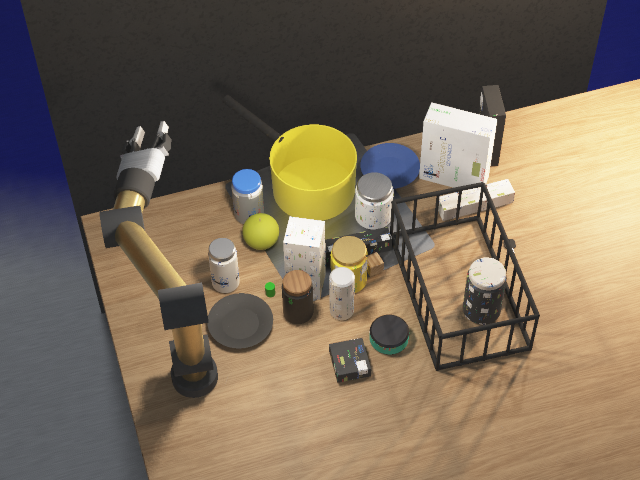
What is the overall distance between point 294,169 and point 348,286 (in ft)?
1.508

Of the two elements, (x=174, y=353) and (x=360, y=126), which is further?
(x=360, y=126)

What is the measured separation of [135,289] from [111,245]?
1.186 feet

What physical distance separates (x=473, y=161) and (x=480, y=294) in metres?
0.373

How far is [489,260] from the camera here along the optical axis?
9.040 ft

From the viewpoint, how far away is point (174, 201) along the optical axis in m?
3.045

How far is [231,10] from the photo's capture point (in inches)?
121.38

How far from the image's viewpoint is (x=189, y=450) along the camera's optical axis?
2654mm

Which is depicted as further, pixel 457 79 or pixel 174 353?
pixel 457 79

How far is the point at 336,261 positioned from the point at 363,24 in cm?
74.4

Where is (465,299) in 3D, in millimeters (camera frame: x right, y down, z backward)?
(314, 128, -2801)

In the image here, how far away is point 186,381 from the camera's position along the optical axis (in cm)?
271.1

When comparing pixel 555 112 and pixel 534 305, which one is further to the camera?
pixel 555 112

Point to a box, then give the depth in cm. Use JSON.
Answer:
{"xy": [350, 360], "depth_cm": 274.5}

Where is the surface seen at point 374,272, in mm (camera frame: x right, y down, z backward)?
(122, 73, -2902)

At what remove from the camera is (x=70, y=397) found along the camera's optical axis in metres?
3.696

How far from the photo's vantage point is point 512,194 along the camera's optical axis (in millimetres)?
3006

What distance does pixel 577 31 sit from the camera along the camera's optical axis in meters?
3.529
